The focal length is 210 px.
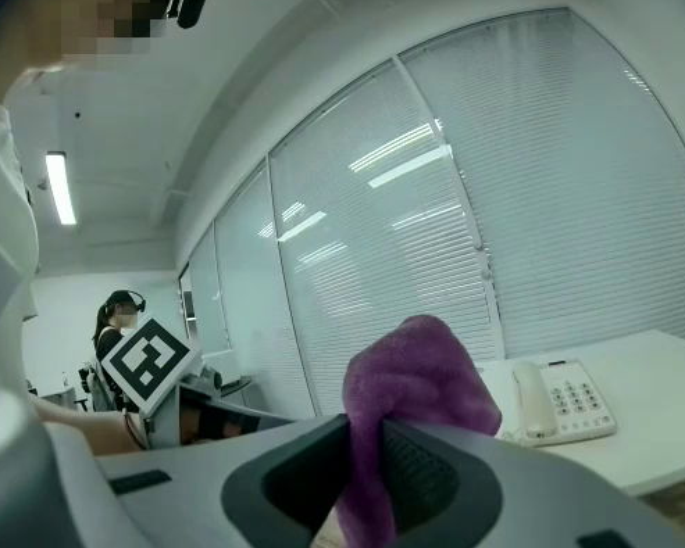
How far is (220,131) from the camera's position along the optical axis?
2.117 m

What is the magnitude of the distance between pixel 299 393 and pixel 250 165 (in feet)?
5.887

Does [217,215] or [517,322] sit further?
[217,215]

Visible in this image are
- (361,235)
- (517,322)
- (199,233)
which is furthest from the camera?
(199,233)

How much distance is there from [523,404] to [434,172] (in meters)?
0.851

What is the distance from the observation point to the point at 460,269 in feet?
2.374

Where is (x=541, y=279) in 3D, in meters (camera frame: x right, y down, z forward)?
(0.677, -0.005, 0.543)

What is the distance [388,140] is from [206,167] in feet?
8.297

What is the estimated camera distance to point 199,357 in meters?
0.145

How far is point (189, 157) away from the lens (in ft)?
7.450

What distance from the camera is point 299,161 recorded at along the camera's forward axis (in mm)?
1292

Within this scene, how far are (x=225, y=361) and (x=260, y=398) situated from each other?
45.2 cm

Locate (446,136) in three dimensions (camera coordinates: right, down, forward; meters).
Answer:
(0.419, -0.593, 0.757)

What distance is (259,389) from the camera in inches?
61.66

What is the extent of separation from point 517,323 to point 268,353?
1.512 meters

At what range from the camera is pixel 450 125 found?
745mm

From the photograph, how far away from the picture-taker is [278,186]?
1.408 metres

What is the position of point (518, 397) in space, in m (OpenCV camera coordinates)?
(0.322, 0.217, 0.262)

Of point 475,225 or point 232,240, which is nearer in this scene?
point 475,225

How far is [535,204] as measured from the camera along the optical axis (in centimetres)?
55.8

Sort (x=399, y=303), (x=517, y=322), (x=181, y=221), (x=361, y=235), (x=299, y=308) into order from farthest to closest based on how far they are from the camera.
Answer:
(x=181, y=221) → (x=299, y=308) → (x=361, y=235) → (x=399, y=303) → (x=517, y=322)

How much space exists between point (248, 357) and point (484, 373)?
1.748 meters

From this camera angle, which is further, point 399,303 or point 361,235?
point 361,235
